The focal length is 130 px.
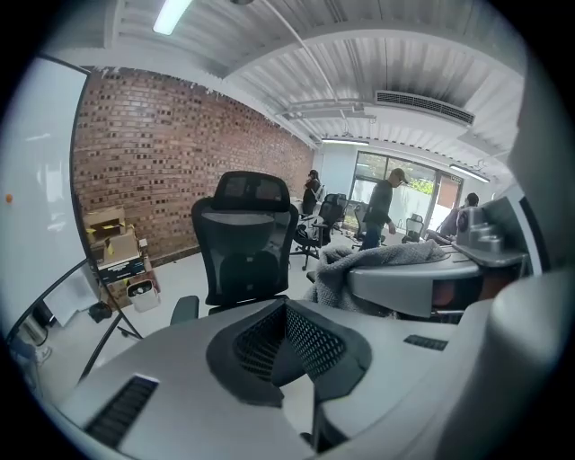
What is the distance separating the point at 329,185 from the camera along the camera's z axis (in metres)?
3.97

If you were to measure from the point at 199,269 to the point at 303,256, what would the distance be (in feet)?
5.25

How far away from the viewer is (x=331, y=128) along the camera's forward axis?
9.634ft

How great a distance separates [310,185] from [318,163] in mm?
1489

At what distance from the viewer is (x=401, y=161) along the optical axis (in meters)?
3.00

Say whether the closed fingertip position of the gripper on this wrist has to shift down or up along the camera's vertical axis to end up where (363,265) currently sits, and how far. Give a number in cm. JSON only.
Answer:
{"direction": "up", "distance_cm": 2.0}

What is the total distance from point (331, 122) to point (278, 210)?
3.34 meters

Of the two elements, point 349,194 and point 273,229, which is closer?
point 273,229

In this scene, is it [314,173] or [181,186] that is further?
[314,173]

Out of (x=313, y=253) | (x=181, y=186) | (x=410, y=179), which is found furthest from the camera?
(x=410, y=179)

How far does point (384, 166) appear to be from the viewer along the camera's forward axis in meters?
3.29

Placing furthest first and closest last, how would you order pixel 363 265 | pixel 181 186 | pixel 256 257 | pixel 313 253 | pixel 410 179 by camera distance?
pixel 410 179, pixel 313 253, pixel 181 186, pixel 256 257, pixel 363 265

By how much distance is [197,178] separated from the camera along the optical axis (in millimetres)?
1571

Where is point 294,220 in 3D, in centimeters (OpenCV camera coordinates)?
(3.3, -3.9, 70.7)

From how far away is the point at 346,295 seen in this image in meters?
0.11

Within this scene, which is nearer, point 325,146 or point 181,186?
point 181,186

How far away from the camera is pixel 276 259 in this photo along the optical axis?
2.297 feet

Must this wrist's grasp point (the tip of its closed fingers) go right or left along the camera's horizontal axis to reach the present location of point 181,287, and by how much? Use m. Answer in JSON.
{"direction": "left", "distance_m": 1.194}

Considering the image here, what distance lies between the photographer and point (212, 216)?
52.5 centimetres

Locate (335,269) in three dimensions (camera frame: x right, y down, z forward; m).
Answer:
(0.042, 0.036, 0.112)

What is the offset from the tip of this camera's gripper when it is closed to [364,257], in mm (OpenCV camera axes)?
(59, -27, -2)

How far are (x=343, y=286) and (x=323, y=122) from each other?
3768 mm

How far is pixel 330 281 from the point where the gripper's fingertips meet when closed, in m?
0.03

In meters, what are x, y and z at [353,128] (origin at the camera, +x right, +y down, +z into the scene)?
(1.643, -2.483, 2.748)

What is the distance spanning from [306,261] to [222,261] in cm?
157.3

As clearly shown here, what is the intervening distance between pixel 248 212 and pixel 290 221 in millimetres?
222

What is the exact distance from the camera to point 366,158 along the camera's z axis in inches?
136.68
